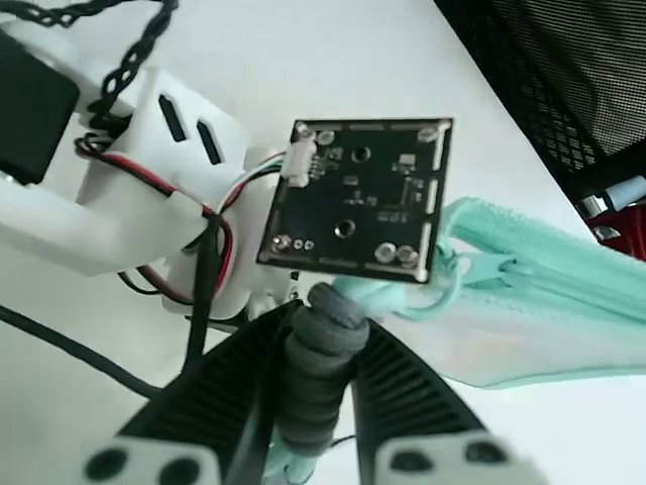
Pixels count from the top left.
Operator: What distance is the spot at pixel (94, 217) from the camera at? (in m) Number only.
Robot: 0.160
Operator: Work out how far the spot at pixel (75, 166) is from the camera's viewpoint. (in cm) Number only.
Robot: 27.9
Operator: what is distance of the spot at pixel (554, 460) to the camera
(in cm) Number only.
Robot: 38.1
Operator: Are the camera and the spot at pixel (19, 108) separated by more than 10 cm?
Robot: Yep
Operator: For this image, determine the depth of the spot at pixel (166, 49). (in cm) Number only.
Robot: 32.1
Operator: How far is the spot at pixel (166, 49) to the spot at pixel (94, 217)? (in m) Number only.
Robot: 0.208
